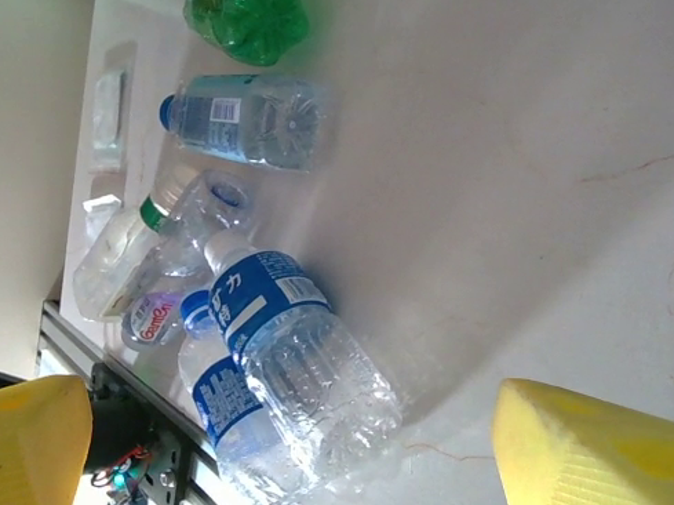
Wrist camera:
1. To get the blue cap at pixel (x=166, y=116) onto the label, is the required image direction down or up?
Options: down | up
down
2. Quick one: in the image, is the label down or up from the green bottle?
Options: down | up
down
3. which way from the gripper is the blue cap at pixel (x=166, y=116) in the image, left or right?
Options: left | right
left
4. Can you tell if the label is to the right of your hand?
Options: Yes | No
No
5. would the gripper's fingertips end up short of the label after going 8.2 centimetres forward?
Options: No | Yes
Yes
